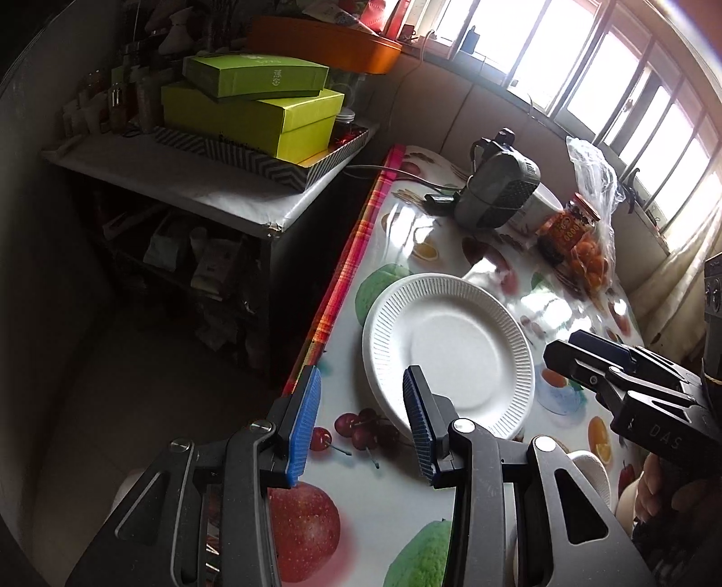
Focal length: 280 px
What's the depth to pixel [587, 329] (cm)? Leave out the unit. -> 34.8
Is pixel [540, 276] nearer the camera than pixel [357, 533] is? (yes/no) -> no
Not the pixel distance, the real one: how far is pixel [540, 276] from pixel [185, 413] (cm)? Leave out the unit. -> 91.8
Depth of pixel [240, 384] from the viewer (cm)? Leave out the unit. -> 75.0
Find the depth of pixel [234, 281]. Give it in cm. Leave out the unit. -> 49.9
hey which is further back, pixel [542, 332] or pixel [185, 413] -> pixel [185, 413]
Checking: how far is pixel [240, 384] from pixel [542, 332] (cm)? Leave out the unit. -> 77.1
